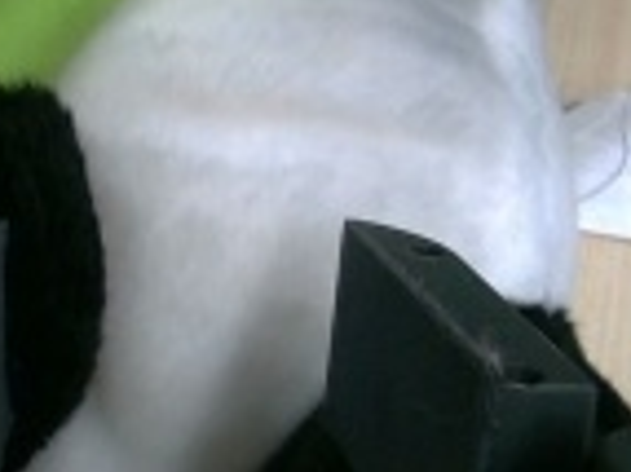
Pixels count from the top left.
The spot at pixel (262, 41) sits 133 mm from the camera.
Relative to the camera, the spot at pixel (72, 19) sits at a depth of 123 mm.
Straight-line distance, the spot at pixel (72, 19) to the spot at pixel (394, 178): 47 mm.
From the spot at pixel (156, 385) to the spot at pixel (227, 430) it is 11 mm.
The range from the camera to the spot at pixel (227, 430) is 125 mm.
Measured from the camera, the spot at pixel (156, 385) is 124 mm away.
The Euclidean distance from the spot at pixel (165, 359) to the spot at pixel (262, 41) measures 45 mm.
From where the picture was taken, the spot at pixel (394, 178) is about 116 mm away.
